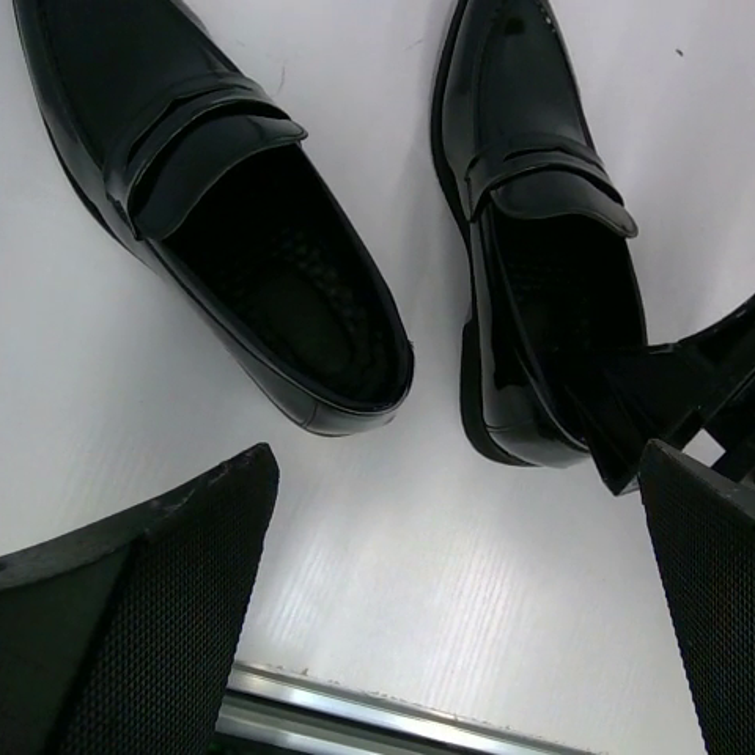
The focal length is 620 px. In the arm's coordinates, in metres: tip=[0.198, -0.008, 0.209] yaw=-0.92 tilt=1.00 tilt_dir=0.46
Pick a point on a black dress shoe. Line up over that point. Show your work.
Black dress shoe: pixel (172, 145)
Going straight down, the gripper lands at: (359, 446)
Gap right in the image ~ -0.087 m
Gap up in the image ~ 0.125 m
Image right, in the arm's axes = (cos(yaw), sin(yaw)) = (cos(-0.92), sin(-0.92)) = (0.606, -0.796)
Image up, in the arm's axes = (-sin(yaw), cos(yaw)) = (0.796, 0.606)
Move = gap right * image right + gap up * image up = -0.087 * (0.606, -0.796) + 0.125 * (0.796, 0.606) = (0.047, 0.145) m
Target = tip + move = (0.198, -0.008) + (0.047, 0.145) = (0.245, 0.137) m
Length of the move = sqrt(0.047**2 + 0.145**2) = 0.152 m
Already lined up (within 0.02 m)? 0.152 >= 0.02, so no
